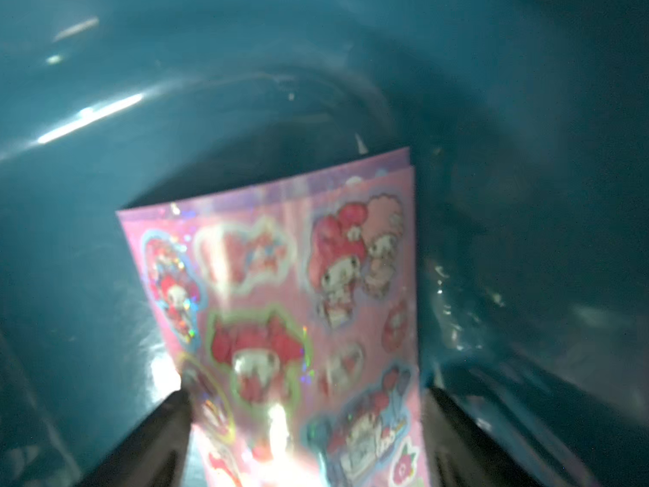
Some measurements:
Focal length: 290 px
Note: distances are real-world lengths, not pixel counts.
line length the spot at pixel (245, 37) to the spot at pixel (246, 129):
2 cm
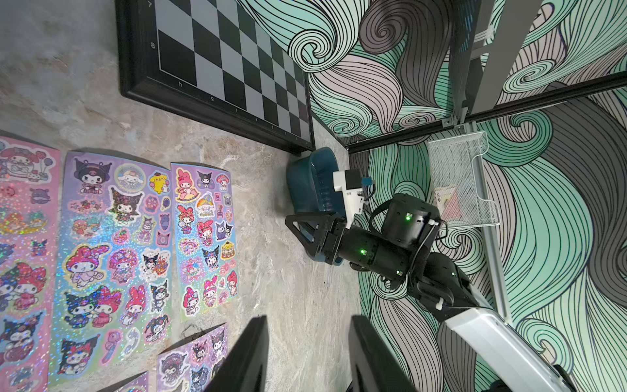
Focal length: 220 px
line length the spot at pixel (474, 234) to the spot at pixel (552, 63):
46 cm
